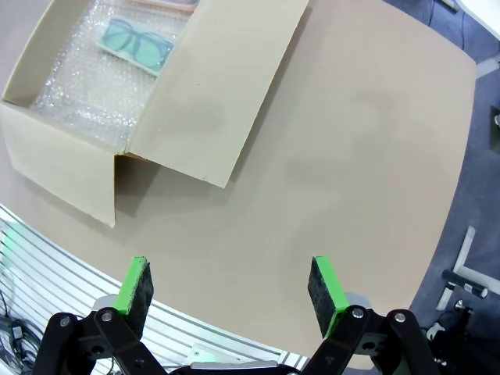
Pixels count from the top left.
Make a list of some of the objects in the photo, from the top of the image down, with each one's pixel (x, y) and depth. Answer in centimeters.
1. bubble wrap: [97, 93], 37.6 cm
2. open cardboard box: [197, 119], 31.3 cm

